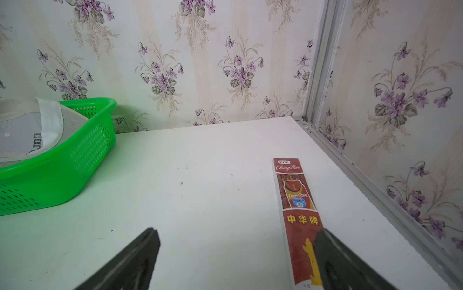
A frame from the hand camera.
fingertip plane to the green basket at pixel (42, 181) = 11.5 cm
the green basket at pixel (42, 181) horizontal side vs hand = left
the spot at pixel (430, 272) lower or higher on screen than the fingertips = lower
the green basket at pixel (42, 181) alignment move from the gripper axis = left by 26.7 cm, down by 5.7 cm
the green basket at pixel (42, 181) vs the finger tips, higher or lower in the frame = higher
